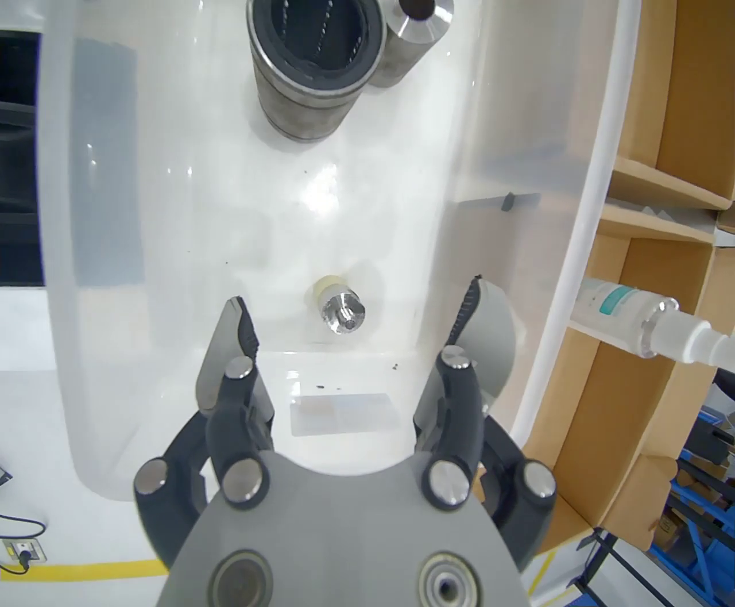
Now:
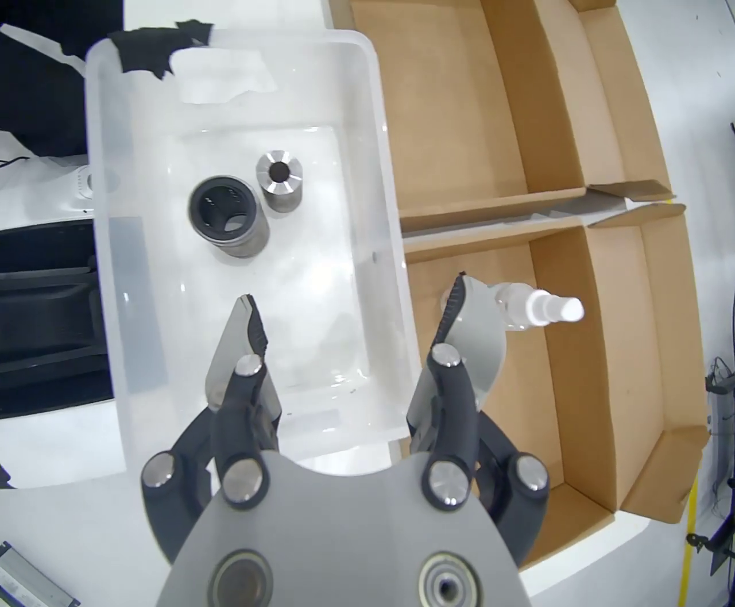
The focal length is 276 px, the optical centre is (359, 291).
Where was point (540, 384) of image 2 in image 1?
[571, 393]
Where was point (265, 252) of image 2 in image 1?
[330, 142]
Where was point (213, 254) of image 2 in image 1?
[246, 119]
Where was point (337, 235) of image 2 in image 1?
[434, 152]
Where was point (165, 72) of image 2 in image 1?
out of view
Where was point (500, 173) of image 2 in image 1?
[636, 143]
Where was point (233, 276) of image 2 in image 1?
[271, 166]
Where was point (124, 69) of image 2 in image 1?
out of view
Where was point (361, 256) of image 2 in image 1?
[462, 193]
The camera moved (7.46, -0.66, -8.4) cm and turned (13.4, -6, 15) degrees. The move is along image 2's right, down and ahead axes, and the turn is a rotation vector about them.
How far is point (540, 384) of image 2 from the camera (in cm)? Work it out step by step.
Match in image 1: (571, 393)
Lens distortion: too large to triangulate
Depth ≈ 32.2 cm
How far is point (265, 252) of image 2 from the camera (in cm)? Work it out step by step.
Match in image 1: (330, 142)
Lens distortion: small
With the camera's turn undone = (330, 142) rotated by (-13.4, 6, -15) degrees = (334, 225)
Parallax in x = 334 − 265 = 69 px
Pixels from centre = 334 − 359 = -25 px
Depth = (focal length × move right − pixels from centre × move ahead) / parallax = (276 × 7.46 − (-25) × (-8.4)) / 69 = (2058.96 − 210) / 69 = 1848.96 / 69 = 26.8 cm
